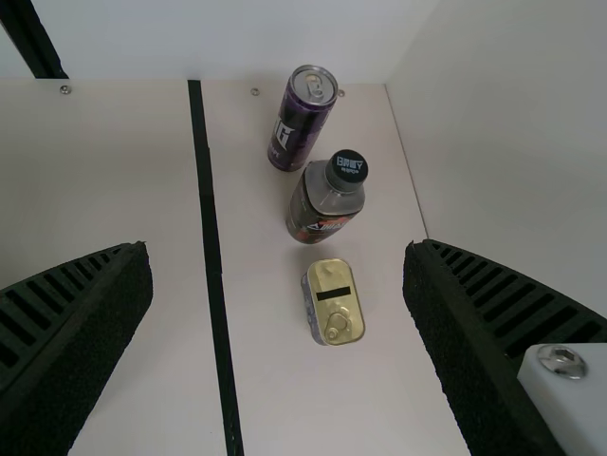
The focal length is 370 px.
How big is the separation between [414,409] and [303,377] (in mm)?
149

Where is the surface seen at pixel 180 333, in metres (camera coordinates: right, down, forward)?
(-0.143, 0.123, 0.429)

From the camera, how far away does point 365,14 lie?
1.619 feet

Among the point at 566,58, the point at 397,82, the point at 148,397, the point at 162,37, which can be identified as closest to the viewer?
the point at 566,58

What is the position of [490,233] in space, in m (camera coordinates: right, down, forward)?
(0.223, 0.007, 0.442)

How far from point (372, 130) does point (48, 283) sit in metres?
0.569

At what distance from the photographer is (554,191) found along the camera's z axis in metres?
0.358

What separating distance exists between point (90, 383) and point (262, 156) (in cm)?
47.8

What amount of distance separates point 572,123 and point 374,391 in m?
0.358

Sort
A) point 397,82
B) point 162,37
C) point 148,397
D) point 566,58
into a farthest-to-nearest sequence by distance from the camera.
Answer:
1. point 397,82
2. point 162,37
3. point 148,397
4. point 566,58

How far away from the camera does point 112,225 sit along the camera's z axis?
0.451m

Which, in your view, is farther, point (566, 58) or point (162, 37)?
point (162, 37)

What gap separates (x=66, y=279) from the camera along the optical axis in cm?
8.0

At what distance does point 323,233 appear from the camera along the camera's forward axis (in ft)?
1.486

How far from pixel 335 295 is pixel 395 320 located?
0.112m

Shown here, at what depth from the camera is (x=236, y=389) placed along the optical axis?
0.423m

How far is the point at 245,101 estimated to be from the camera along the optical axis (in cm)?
55.7

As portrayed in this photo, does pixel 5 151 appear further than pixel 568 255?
Yes

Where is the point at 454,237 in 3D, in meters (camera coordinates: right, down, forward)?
(0.204, 0.013, 0.503)

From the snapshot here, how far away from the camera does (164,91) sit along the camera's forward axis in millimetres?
531

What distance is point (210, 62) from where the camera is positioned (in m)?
0.523

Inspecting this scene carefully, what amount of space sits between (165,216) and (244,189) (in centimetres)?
10.8

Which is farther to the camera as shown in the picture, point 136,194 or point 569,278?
point 136,194
